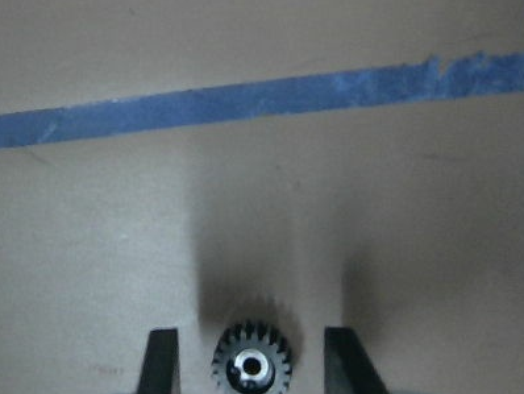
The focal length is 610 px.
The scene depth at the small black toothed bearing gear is 16.5 centimeters.
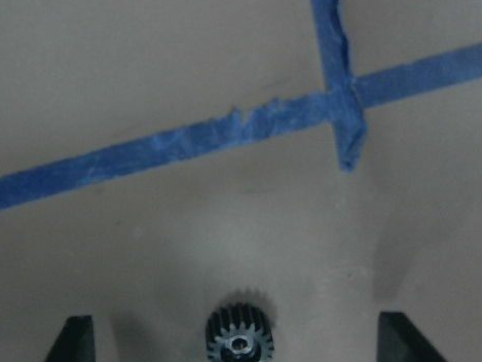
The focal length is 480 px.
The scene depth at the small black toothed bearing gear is 15.7 centimeters.
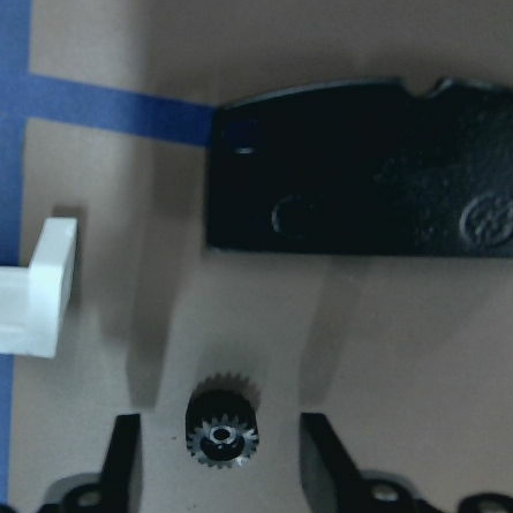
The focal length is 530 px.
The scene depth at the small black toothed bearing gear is 16.4 centimeters.
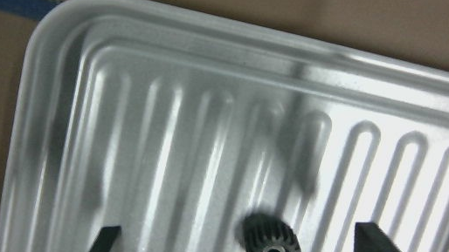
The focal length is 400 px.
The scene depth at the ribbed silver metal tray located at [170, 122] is 15.4 centimeters.
